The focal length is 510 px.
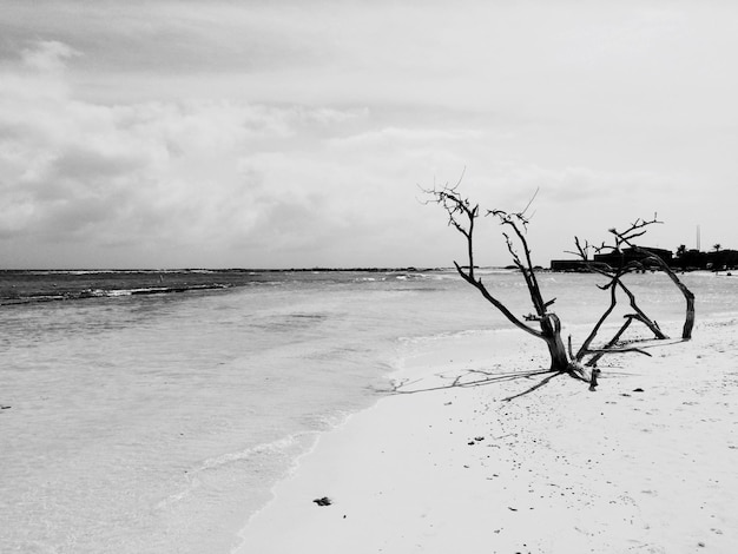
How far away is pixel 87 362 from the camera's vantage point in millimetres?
14188

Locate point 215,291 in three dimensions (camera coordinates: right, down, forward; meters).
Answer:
(-16.65, 1.59, 55.69)

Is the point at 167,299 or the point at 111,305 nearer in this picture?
the point at 111,305

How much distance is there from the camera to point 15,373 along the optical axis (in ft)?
41.5

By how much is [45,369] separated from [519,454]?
12140mm

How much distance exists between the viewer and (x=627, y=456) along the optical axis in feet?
18.9

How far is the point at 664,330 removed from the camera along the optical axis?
17641 mm

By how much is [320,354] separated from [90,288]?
57440 mm

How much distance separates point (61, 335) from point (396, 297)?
2835cm

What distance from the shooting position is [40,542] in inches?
194

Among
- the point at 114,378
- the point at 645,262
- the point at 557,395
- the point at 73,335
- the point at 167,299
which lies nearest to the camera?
the point at 557,395

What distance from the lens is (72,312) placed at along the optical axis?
98.0ft

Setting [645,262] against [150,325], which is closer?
[645,262]

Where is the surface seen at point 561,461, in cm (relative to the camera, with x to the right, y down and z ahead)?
(221, 212, 591)

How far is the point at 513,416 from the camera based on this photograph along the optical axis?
7.89m

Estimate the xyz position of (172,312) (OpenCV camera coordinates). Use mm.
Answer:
(-11491, 2105, 30125)

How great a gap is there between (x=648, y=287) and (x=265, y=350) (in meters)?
63.0

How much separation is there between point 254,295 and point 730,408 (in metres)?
46.0

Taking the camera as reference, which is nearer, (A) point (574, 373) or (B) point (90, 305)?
(A) point (574, 373)

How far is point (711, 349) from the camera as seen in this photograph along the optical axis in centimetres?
1116

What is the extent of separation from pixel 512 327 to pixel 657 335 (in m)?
7.51

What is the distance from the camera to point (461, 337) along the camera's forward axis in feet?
62.3

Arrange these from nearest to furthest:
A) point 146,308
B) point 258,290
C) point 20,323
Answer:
point 20,323, point 146,308, point 258,290
